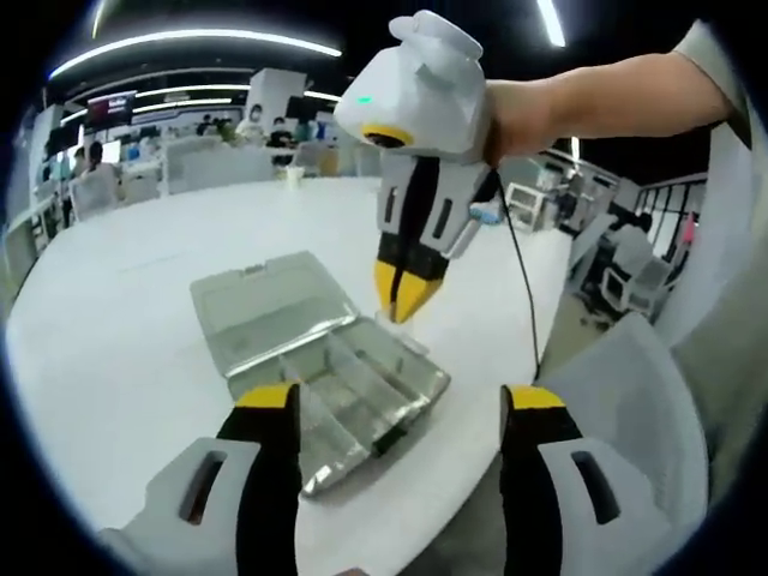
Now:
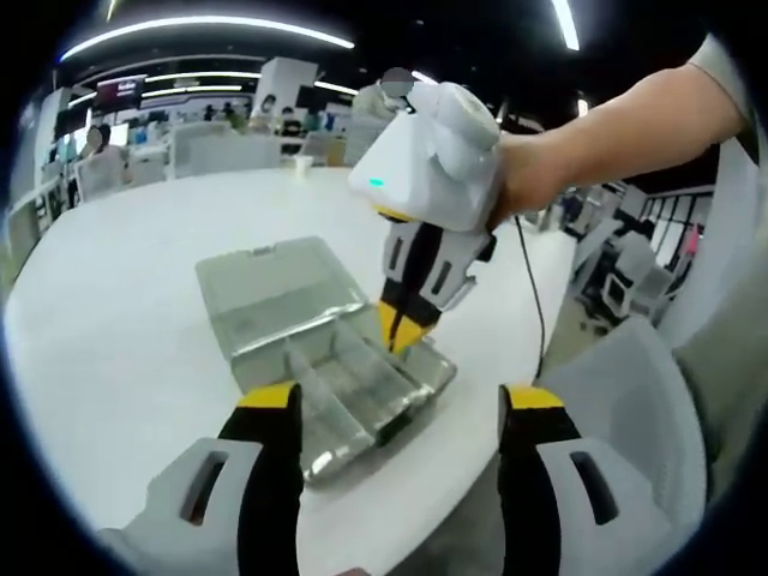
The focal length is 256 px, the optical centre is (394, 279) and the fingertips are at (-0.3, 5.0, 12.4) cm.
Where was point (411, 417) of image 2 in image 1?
[405, 429]
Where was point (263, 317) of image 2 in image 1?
[257, 335]
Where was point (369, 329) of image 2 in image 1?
[362, 341]
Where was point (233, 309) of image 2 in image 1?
[228, 327]
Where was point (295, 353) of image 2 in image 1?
[290, 369]
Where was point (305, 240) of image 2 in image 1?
[296, 256]
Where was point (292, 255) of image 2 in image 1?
[283, 271]
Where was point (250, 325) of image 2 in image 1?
[244, 344]
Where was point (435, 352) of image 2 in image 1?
[428, 362]
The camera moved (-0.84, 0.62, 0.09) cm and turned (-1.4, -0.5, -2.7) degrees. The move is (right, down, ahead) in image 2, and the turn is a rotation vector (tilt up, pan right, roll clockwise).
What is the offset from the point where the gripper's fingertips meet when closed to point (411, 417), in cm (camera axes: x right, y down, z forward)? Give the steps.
In image 1: (405, 429)
Lens distortion: too large to triangulate
Depth ≈ 17.3 cm
Right of the camera ≈ 1.2 cm
Down from the camera ≈ 10.4 cm
From the fingertips = (right, down, depth) − fingertips = (1.2, 10.4, 17.3) − (-0.3, 5.0, 12.4) = (1.5, 5.4, 4.9) cm
If I closed now, would that point be between the fingertips? no
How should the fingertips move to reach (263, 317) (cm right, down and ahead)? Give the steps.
In image 1: (257, 335)
Lens distortion: too large to triangulate
Depth ≈ 22.0 cm
Right of the camera ≈ -12.6 cm
Down from the camera ≈ 3.7 cm
From the fingertips = (right, down, depth) − fingertips = (-12.6, 3.7, 22.0) − (-0.3, 5.0, 12.4) = (-12.3, -1.3, 9.6) cm
If I closed now, would that point be between the fingertips? no
